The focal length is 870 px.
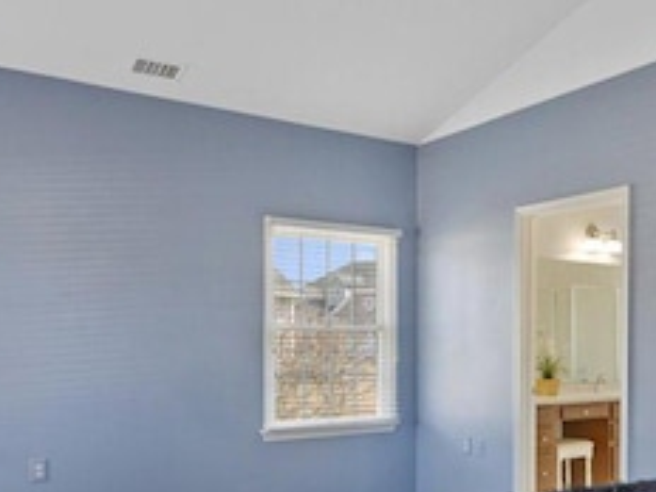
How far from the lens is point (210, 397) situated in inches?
218

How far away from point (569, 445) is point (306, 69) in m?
2.99

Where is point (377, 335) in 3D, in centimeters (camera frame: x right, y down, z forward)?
(38, 67, 633)

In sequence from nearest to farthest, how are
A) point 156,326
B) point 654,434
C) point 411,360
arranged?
point 654,434 → point 156,326 → point 411,360

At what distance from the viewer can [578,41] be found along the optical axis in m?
4.88

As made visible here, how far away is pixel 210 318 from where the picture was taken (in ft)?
18.4

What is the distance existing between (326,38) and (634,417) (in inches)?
107

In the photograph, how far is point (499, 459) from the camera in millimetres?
5555

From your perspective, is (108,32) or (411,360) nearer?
(108,32)

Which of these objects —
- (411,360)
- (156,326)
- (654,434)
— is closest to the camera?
(654,434)

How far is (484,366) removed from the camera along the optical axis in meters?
5.73

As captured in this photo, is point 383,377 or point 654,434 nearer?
point 654,434

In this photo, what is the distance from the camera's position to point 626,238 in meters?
4.78

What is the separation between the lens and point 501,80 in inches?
218

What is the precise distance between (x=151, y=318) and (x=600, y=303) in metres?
3.44

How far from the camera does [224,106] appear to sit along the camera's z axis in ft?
18.8

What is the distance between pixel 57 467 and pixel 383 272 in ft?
8.46

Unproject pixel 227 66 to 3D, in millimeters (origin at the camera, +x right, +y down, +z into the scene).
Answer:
(-537, -1003, 5294)

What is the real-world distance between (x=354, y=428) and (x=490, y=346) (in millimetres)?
1136

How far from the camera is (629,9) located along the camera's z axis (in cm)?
449

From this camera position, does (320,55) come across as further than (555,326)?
No

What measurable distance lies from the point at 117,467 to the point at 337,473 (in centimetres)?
151

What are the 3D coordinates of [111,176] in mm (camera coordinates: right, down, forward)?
(-1215, -371, 5373)
